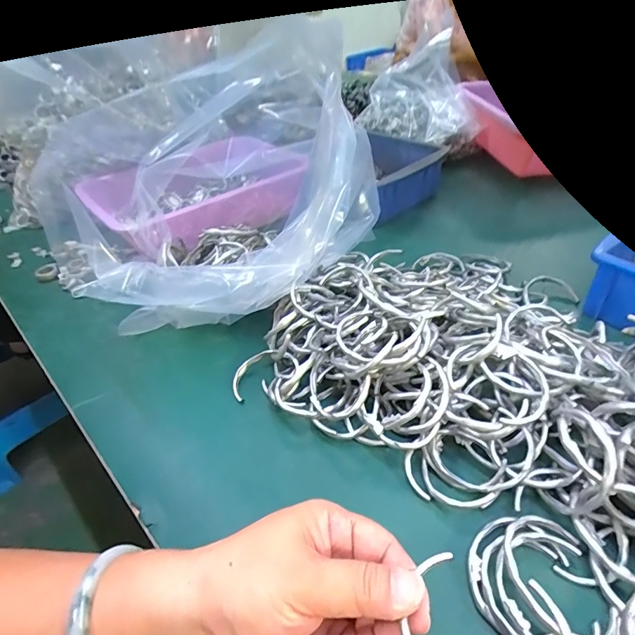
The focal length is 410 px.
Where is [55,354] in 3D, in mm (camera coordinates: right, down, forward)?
(-280, 39, 440)

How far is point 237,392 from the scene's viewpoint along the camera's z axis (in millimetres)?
373

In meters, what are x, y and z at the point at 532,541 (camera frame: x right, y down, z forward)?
(0.135, 0.140, 0.258)

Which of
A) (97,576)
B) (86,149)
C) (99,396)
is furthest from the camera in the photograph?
(86,149)

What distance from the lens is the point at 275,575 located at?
0.591ft

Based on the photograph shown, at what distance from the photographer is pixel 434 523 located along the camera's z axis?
27.6cm

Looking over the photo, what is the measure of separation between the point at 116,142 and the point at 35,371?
1.030 meters

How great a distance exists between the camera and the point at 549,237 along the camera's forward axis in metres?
0.558

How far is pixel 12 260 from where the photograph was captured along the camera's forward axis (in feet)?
1.945

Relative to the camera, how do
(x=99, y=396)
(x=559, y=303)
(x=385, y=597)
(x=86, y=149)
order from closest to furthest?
(x=385, y=597), (x=99, y=396), (x=559, y=303), (x=86, y=149)

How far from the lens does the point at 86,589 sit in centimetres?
20.3

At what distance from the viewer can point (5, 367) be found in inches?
50.76

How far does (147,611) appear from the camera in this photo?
0.614 ft

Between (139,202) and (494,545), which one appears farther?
(139,202)

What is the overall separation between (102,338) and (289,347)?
225 millimetres

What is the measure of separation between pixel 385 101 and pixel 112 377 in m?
0.693

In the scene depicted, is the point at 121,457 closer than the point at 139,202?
Yes

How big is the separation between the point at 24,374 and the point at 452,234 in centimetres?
135.9

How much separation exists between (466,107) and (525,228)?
0.245 meters

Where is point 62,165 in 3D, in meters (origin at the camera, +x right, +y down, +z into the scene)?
(-0.355, -0.212, 0.573)

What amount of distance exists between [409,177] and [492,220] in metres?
0.142

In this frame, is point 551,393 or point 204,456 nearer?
point 551,393

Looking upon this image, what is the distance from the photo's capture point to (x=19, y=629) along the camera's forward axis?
0.666 feet
